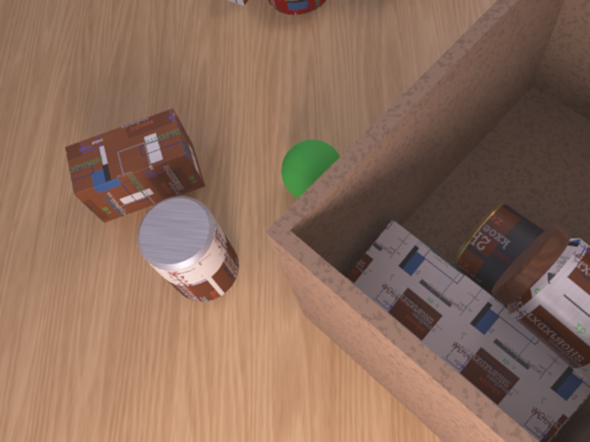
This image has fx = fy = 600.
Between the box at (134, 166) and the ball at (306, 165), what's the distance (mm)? 180 mm
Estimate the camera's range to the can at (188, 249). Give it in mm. 538 mm
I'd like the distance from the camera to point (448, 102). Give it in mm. 494 mm
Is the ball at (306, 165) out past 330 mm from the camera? yes
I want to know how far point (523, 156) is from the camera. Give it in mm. 648 mm
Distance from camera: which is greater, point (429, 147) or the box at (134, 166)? the box at (134, 166)
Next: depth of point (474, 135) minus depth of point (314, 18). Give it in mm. -143 mm
